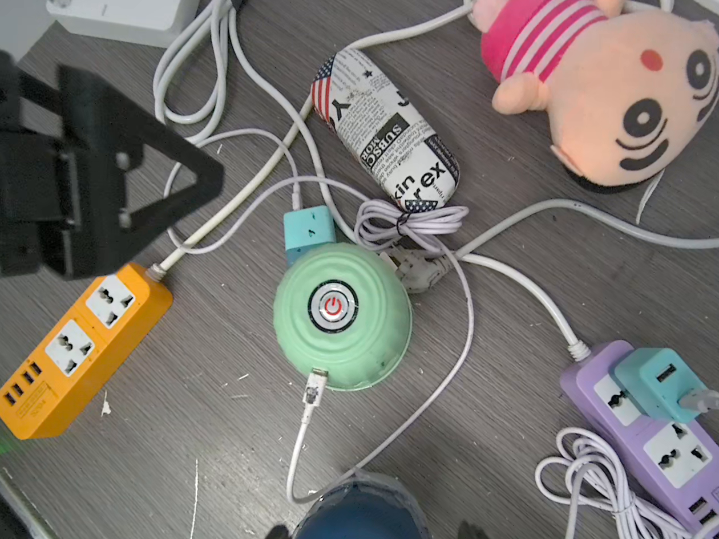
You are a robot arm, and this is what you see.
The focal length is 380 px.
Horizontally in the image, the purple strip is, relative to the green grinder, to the right.
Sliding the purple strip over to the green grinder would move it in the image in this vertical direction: up.
